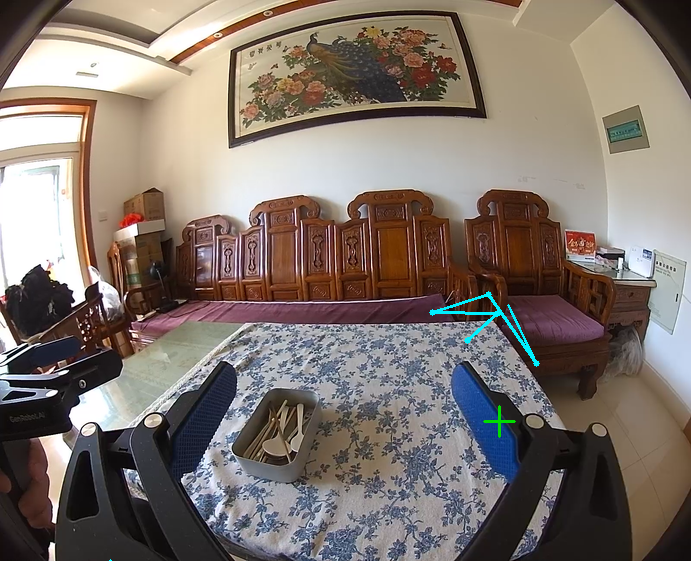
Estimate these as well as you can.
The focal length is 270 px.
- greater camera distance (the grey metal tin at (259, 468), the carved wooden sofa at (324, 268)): carved wooden sofa
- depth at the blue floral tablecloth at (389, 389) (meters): 0.60
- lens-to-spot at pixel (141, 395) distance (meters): 0.57
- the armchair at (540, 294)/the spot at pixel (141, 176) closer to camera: armchair at (540, 294)
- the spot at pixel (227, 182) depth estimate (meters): 1.76
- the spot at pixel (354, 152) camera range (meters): 1.53
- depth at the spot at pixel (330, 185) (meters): 1.62
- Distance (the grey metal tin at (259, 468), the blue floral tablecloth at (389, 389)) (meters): 0.36
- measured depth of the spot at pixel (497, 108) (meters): 1.22
